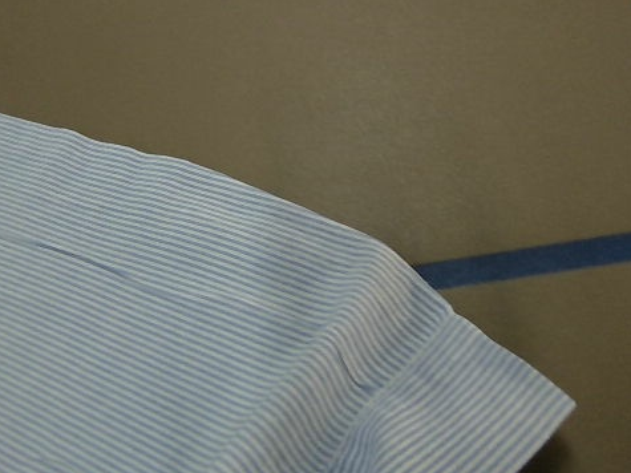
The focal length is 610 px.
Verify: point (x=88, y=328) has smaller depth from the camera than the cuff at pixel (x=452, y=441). no
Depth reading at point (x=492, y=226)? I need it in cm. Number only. 21.0
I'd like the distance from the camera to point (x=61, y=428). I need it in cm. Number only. 20.5
